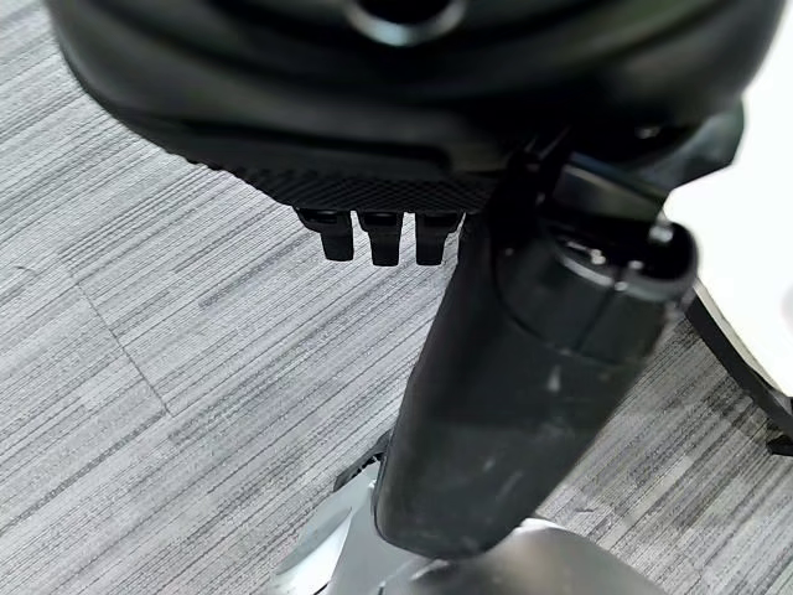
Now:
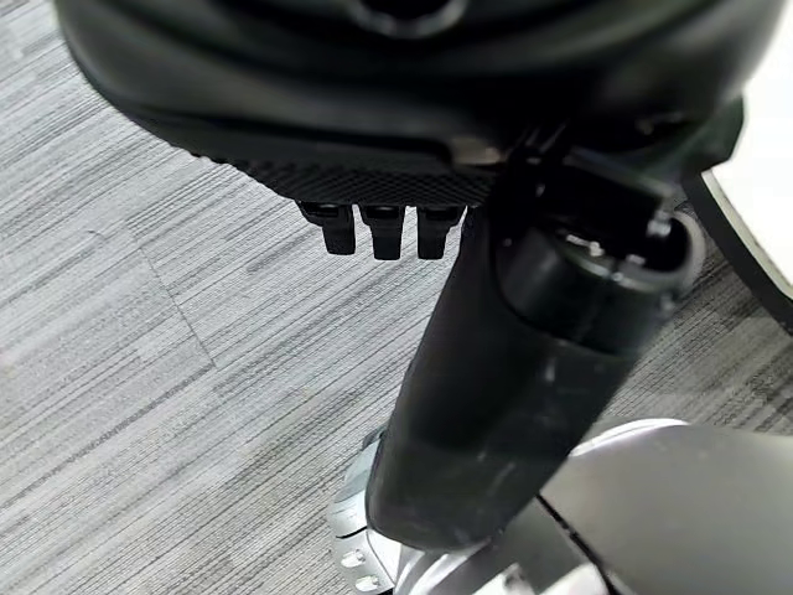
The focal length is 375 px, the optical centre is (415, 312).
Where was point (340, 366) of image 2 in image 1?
[306, 404]
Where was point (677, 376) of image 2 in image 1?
[639, 396]
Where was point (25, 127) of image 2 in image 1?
out of view
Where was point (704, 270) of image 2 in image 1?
hidden
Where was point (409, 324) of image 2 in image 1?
[378, 355]
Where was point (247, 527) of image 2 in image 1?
[214, 582]
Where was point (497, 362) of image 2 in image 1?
on the gripper
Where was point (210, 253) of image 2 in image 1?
[156, 287]
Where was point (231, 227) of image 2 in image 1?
[179, 258]
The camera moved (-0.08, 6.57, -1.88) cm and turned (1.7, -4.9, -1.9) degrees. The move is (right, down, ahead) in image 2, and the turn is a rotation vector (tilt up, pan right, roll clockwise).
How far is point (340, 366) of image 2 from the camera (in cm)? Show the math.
In image 1: (306, 404)
Lens distortion: small
Without the rotation = (306, 404) rotated by (-1.7, 4.9, 1.9) degrees = (336, 411)
Disparity in y = 411 - 366 = 45 px
Pixels from centre = 411 - 312 = 99 px
Depth = (focal length × move down - pixels from centre × move ahead) / disparity = (375 × 6.57 - 99 × (-1.88)) / 45 = (2463.75 - (-186.12)) / 45 = 2649.87 / 45 = 58.9 cm
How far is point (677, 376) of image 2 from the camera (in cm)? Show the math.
In image 1: (639, 396)
Lens distortion: small
Without the rotation = (639, 396) rotated by (-1.7, 4.9, 1.9) degrees = (684, 421)
Disparity in y = 421 - 376 = 45 px
Pixels from centre = 421 - 312 = 109 px
Depth = (focal length × move down - pixels from centre × move ahead) / disparity = (375 × 6.57 - 109 × (-1.88)) / 45 = (2463.75 - (-204.92)) / 45 = 2668.67 / 45 = 59.3 cm
